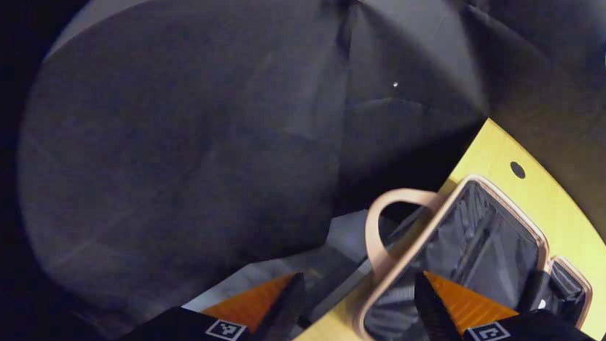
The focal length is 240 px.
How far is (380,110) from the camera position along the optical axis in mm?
562

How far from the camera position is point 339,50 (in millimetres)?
394

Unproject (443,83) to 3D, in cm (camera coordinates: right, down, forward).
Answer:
(33.8, -25.7, 47.9)

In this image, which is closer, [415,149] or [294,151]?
[294,151]

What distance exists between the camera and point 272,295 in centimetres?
11.2

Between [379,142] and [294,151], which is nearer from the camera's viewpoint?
[294,151]

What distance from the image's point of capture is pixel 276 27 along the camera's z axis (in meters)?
0.31

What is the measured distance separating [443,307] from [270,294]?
9.1 cm

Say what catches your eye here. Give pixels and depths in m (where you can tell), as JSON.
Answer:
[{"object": "suitcase", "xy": [473, 248], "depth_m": 0.239}, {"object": "handle", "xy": [382, 226]}]

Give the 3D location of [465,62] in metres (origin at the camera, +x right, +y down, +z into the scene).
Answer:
(0.366, -0.306, 0.409)

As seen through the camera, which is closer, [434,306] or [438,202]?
[434,306]

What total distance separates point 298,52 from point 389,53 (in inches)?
8.29

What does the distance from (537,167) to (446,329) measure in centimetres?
67.9

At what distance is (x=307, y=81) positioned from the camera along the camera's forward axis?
405 mm

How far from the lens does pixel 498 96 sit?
42.5 centimetres

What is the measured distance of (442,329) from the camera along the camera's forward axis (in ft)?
0.22

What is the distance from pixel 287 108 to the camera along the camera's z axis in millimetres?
416

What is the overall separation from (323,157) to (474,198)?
32.5cm
